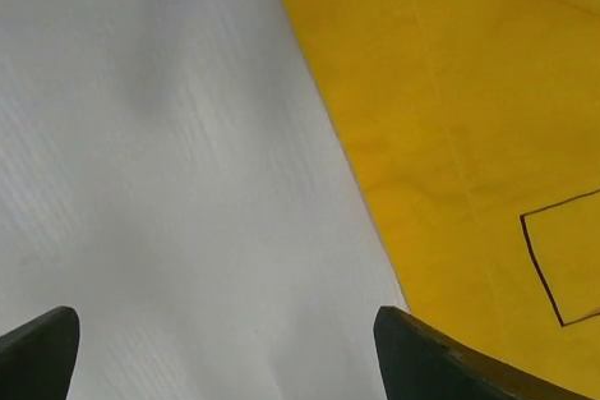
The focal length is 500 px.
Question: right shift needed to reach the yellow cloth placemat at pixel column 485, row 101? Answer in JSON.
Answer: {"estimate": true}

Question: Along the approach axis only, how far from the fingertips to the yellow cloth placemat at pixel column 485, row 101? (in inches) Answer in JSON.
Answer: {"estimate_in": 3.7}

